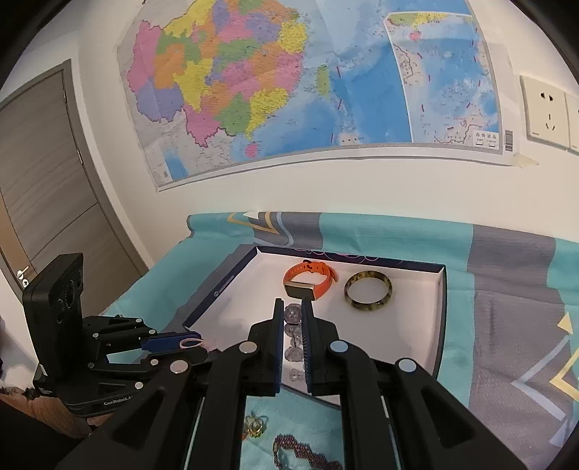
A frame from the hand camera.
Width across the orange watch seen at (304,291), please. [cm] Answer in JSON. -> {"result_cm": 6.8}
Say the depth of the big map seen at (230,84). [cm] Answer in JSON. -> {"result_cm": 30.5}
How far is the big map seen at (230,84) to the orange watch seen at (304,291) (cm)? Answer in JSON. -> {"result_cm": 37.3}
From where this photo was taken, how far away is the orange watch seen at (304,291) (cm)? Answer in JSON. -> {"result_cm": 27.7}
